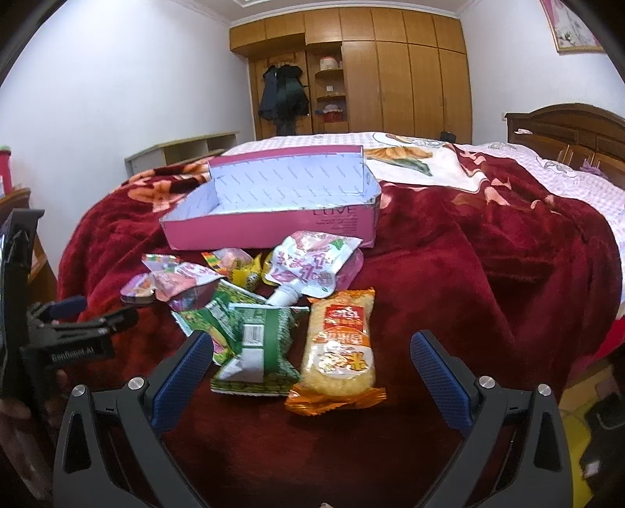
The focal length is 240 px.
Tell me how far into the scene point (235,113) sits, measured from the camera.
Options: 262.1 cm | 126.2 cm
262.1 cm
What's the camera's distance to point (153,299)?
Options: 9.8 cm | 20.8 cm | 44.0 cm
20.8 cm
depth check: point (462,140) beyond point (450,372)?
Options: Yes | No
Yes
What's the length of the vector from point (462,140) to point (450,372)?
Options: 650.8 cm | 2503.5 cm | 1276.4 cm | 331.8 cm
331.8 cm
Find the real distance, not the image one, between point (140,337) and point (132,218).
Options: 55.8 cm | 91.8 cm | 33.9 cm | 151.0 cm
33.9 cm
How far is point (132,218) from where the picture was taken?
Options: 9.9 cm | 19.4 cm | 38.1 cm | 5.0 cm
38.1 cm
How far does point (140,212) lie from the point of view of this shot?
Options: 100.9 cm | 158.0 cm | 41.2 cm | 64.4 cm
41.2 cm
I'd like the distance from the camera to point (140,337).
Options: 30.8 cm | 16.7 cm
16.7 cm
